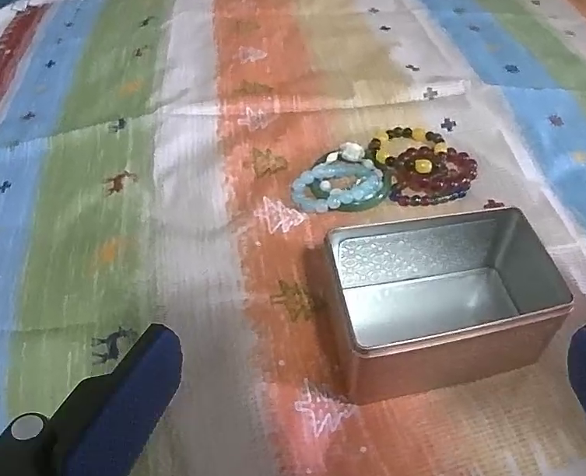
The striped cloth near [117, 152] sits 44.0 cm from the camera.
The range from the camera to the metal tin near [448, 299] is 33.7 cm.
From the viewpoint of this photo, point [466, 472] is 24.7 cm away.
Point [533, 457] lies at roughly 24.7 cm from the camera.
